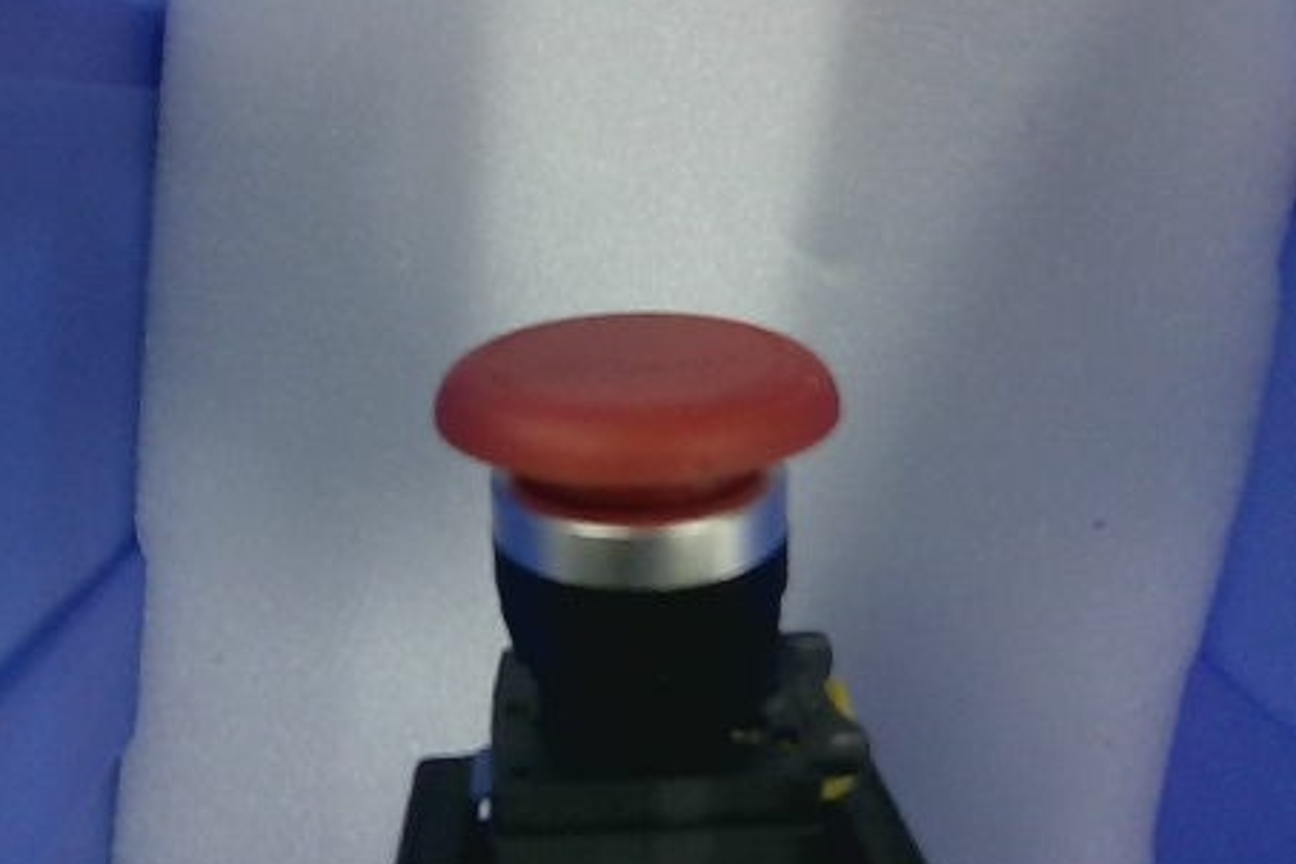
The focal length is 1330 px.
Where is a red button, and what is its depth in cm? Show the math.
Position in the image: (630, 410)
Endpoints: (436, 410), (839, 410)
Apparent size = 839 - 436 = 403 px
Actual size: about 4.2 cm
Depth = focal length * actual size / apparent size = 1330 * 4.2 / 403 = 13.9 cm
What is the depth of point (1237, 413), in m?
0.21
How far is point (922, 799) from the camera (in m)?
0.22
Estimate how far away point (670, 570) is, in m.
0.13
